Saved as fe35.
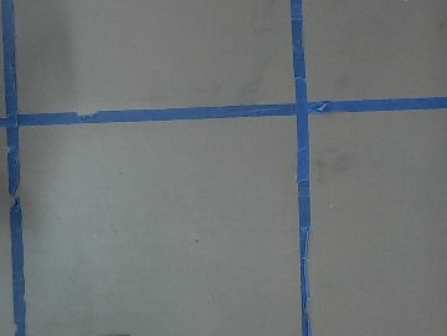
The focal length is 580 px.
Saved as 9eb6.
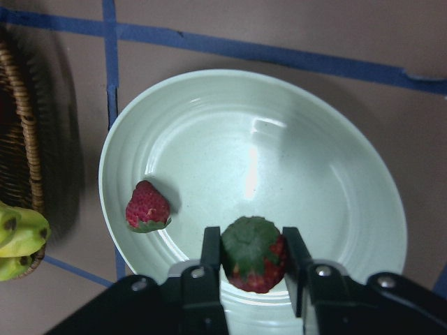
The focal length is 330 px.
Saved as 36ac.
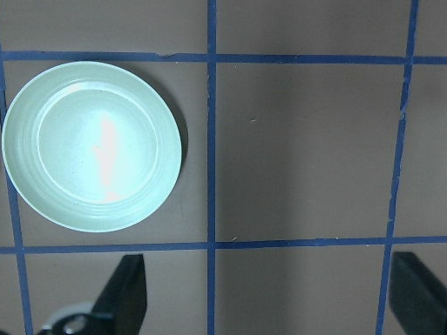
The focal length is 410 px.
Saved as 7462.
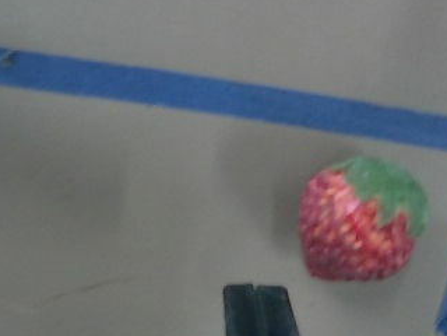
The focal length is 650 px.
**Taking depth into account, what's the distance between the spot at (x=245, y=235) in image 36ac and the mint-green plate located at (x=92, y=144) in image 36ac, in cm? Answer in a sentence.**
Between the spot at (x=245, y=235) in image 36ac and the mint-green plate located at (x=92, y=144) in image 36ac, the distance is 21.9 centimeters.

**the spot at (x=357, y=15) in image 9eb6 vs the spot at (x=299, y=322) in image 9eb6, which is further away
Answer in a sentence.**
When the spot at (x=357, y=15) in image 9eb6 and the spot at (x=299, y=322) in image 9eb6 are compared by camera distance, the farther is the spot at (x=299, y=322) in image 9eb6.

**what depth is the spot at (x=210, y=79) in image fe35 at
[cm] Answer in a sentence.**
From the lens, the spot at (x=210, y=79) in image fe35 is about 48.4 centimeters away.

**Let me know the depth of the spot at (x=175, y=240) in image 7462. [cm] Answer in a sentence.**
Seen from the camera, the spot at (x=175, y=240) in image 7462 lies at a depth of 18.7 centimeters.

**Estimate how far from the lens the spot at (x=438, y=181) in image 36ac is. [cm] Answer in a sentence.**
The spot at (x=438, y=181) in image 36ac is at a depth of 52.7 centimeters.

